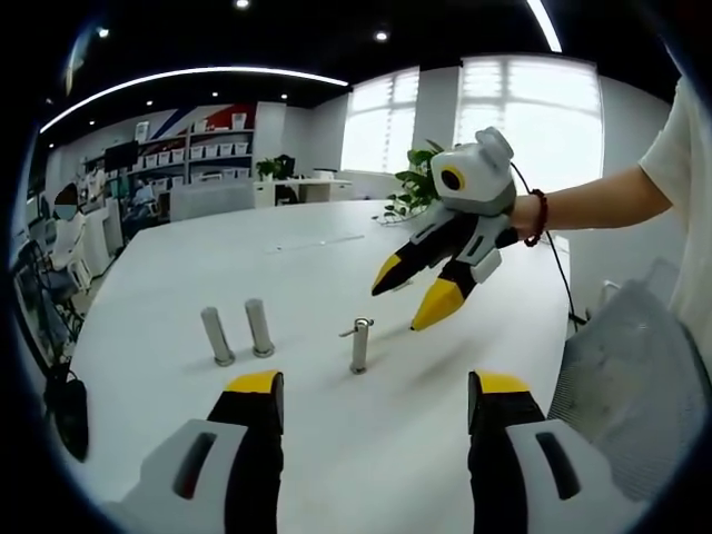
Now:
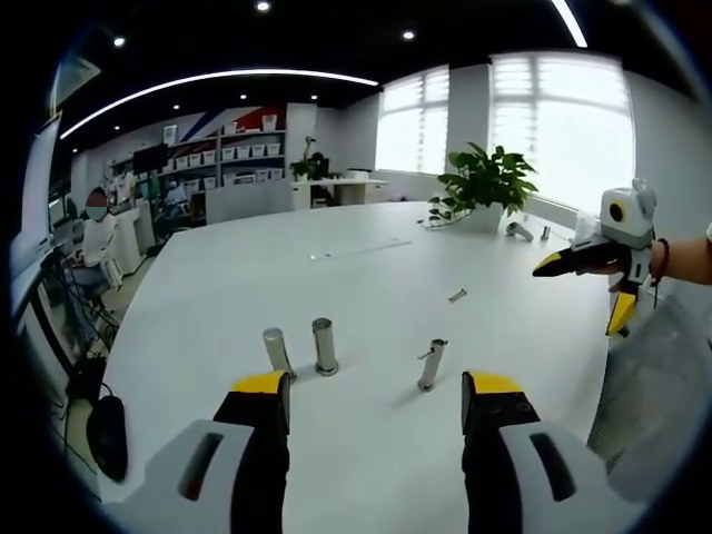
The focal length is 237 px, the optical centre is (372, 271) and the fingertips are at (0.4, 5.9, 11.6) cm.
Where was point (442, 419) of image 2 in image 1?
[378, 399]
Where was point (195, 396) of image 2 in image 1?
[152, 379]
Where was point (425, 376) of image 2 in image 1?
[356, 360]
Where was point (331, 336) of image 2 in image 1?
[264, 317]
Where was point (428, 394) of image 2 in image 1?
[361, 376]
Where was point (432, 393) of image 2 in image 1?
[365, 375]
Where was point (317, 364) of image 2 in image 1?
[254, 346]
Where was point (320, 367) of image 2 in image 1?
[257, 349]
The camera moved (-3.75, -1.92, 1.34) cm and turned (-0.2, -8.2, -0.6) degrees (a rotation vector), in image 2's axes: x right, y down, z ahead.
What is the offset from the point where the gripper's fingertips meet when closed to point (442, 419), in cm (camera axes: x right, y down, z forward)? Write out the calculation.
In image 1: (378, 399)
Lens distortion: too large to triangulate
Depth ≈ 18.7 cm
Right of the camera ≈ 6.7 cm
Down from the camera ≈ 14.2 cm
Offset = (right, down, depth) - fingertips = (6.7, 14.2, 18.7) - (0.4, 5.9, 11.6) = (6.3, 8.3, 7.1) cm
Between the fingers? no
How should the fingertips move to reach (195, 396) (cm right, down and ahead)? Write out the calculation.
In image 1: (152, 379)
Lens distortion: significant, but it mostly cancels in the depth
Without the rotation = (152, 379) rotated by (0.2, 8.2, 0.6) degrees = (207, 364)
Shift in y = 364 - 396 = -32 px
Pixels from centre = 364 - 271 = 93 px
Depth = (focal length * move down - pixels from centre * move ahead) / shift = (237 * (-1.92) - 93 * 1.34) / (-32) = (-455.04 - 124.62) / (-32) = -579.66 / (-32) = 18.1 cm
Right of the camera ≈ -19.9 cm
Down from the camera ≈ 14.0 cm
Offset = (right, down, depth) - fingertips = (-19.9, 14.0, 18.1) - (0.4, 5.9, 11.6) = (-20.3, 8.1, 6.5) cm
Between the fingers? no
